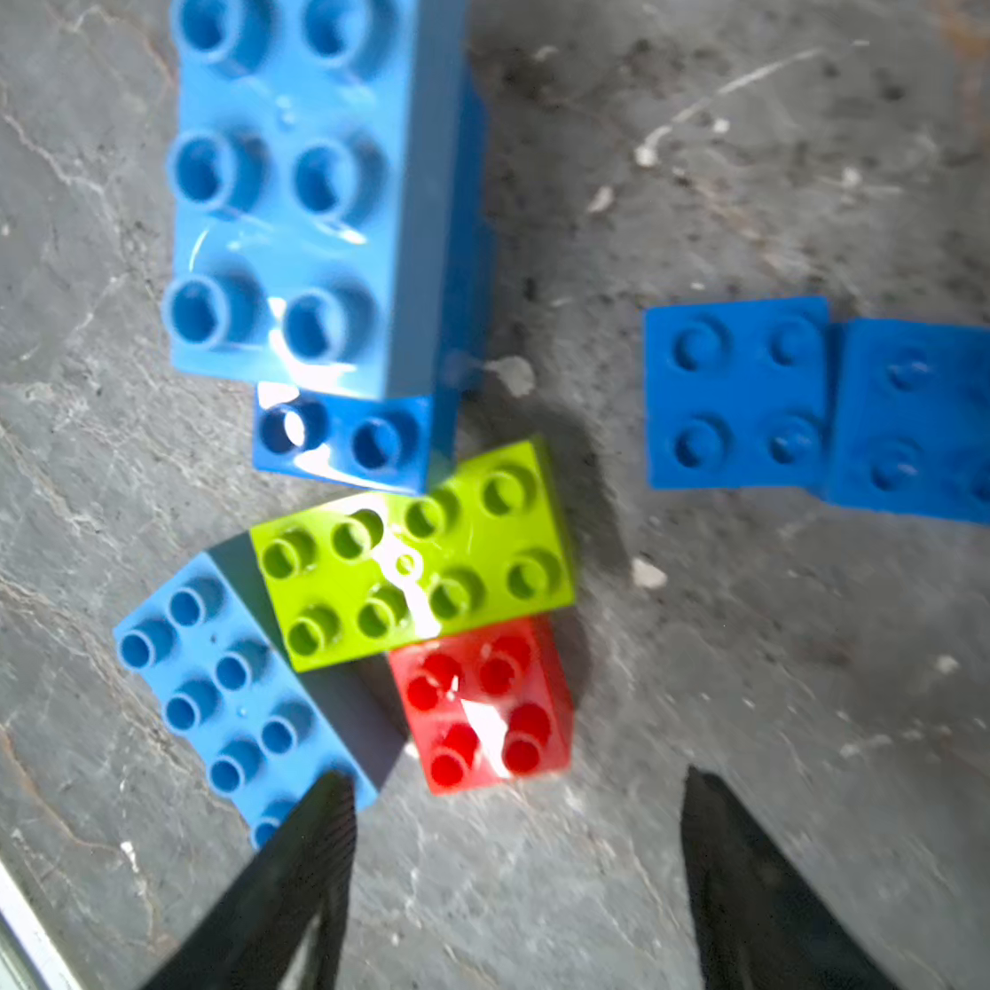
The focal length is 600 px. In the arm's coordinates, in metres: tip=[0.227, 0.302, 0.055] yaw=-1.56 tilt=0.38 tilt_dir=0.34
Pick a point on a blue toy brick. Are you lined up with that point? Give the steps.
Blue toy brick: at (351, 442)
Spot straight below the gripper: (548, 710)
Offset right in the image ≈ -0.029 m
Offset up in the image ≈ 0.052 m
Image right, in the arm's axes = (cos(yaw), sin(yaw)) = (cos(-1.56), sin(-1.56)) = (0.011, -1.000)
Image up, in the arm's axes = (-sin(yaw), cos(yaw)) = (1.000, 0.011)
Move = offset right * image right + offset up * image up = -0.029 * (0.011, -1.000) + 0.052 * (1.000, 0.011) = (0.052, 0.030) m
Target = tip + move = (0.227, 0.302) + (0.052, 0.030) = (0.279, 0.332) m
Length of the move = sqrt(0.052^2 + 0.030^2) = 0.060 m
Lined up (within 0.02 m)? 0.060 >= 0.02, so no
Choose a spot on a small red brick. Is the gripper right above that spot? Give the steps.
Small red brick: at (485, 708)
Spot straight below the gripper: (548, 710)
Offset right in the image ≈ -0.013 m
Offset up in the image ≈ -0.001 m
Image right, in the arm's axes = (cos(yaw), sin(yaw)) = (cos(-1.56), sin(-1.56)) = (0.011, -1.000)
Image up, in the arm's axes = (-sin(yaw), cos(yaw)) = (1.000, 0.011)
Move = offset right * image right + offset up * image up = -0.013 * (0.011, -1.000) + (-0.001) * (1.000, 0.011) = (-0.001, 0.013) m
Target = tip + move = (0.227, 0.302) + (-0.001, 0.013) = (0.226, 0.315) m
Length of the move = sqrt((-0.001)^2 + 0.013^2) = 0.013 m
Lined up (within 0.02 m)? 0.013 < 0.02, so yes
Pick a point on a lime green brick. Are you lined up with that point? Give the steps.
Lime green brick: at (415, 553)
Spot straight below the gripper: (548, 710)
Offset right in the image ≈ -0.027 m
Offset up in the image ≈ 0.029 m
Image right, in the arm's axes = (cos(yaw), sin(yaw)) = (cos(-1.56), sin(-1.56)) = (0.011, -1.000)
Image up, in the arm's axes = (-sin(yaw), cos(yaw)) = (1.000, 0.011)
Move = offset right * image right + offset up * image up = -0.027 * (0.011, -1.000) + 0.029 * (1.000, 0.011) = (0.029, 0.027) m
Target = tip + move = (0.227, 0.302) + (0.029, 0.027) = (0.256, 0.329) m
Length of the move = sqrt(0.029^2 + 0.027^2) = 0.040 m
Lined up (within 0.02 m)? 0.040 >= 0.02, so no
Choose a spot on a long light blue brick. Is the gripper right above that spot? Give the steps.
Long light blue brick: at (304, 155)
Spot straight below the gripper: (548, 710)
Offset right in the image ≈ -0.025 m
Offset up in the image ≈ 0.086 m
Image right, in the arm's axes = (cos(yaw), sin(yaw)) = (cos(-1.56), sin(-1.56)) = (0.011, -1.000)
Image up, in the arm's axes = (-sin(yaw), cos(yaw)) = (1.000, 0.011)
Move = offset right * image right + offset up * image up = -0.025 * (0.011, -1.000) + 0.086 * (1.000, 0.011) = (0.086, 0.026) m
Target = tip + move = (0.227, 0.302) + (0.086, 0.026) = (0.313, 0.328) m
Length of the move = sqrt(0.086^2 + 0.026^2) = 0.090 m
Lined up (within 0.02 m)? 0.090 >= 0.02, so no
